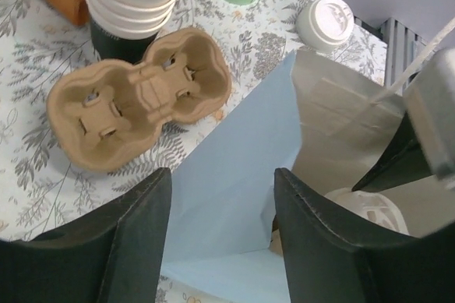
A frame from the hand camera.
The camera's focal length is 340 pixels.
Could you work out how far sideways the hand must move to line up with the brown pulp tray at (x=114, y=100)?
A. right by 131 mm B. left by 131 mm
B. left by 131 mm
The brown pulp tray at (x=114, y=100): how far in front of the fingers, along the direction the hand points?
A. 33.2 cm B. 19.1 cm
B. 19.1 cm
